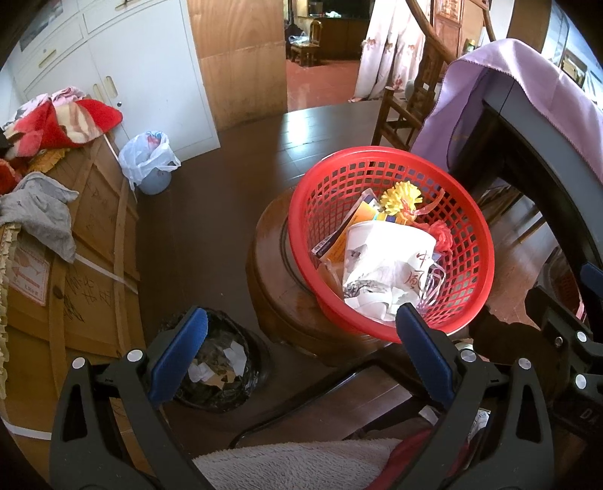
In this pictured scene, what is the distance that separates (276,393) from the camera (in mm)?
573

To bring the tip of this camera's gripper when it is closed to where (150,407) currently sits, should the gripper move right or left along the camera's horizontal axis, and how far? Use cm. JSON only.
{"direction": "left", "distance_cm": 4.1}

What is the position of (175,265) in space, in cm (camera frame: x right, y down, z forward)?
(-46.6, 8.6, 75.8)

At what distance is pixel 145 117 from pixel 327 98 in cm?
139.2

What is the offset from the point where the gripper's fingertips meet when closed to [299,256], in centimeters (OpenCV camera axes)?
(-0.2, -2.4, 4.9)

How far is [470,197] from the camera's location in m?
0.21

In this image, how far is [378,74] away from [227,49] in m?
1.16

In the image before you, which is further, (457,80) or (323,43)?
(323,43)

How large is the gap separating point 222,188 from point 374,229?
2.867ft

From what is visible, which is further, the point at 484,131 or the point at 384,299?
the point at 484,131

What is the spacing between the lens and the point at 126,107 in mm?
641

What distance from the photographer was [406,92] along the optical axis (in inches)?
22.49

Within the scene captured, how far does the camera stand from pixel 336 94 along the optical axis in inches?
65.89

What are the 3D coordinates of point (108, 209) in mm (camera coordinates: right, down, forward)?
(-687, -116, 604)

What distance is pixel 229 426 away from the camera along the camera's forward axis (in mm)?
513

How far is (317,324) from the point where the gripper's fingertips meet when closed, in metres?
0.21

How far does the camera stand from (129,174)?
2.358 feet

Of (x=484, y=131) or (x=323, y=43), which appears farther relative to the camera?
(x=323, y=43)

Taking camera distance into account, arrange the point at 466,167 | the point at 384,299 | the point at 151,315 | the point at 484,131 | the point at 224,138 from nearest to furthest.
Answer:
the point at 384,299, the point at 484,131, the point at 466,167, the point at 151,315, the point at 224,138

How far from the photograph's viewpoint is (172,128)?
86.2 centimetres

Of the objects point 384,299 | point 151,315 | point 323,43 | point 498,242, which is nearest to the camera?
point 384,299

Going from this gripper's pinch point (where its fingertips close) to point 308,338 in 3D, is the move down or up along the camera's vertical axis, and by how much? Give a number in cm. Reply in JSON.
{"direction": "down", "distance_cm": 11.2}

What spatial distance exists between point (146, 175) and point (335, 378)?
1010 millimetres

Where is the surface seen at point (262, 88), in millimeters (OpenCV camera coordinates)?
(-243, -945, 1179)

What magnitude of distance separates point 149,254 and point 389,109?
1062mm

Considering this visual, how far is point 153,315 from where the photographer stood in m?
0.66

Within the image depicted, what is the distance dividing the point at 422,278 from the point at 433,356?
12.6 cm
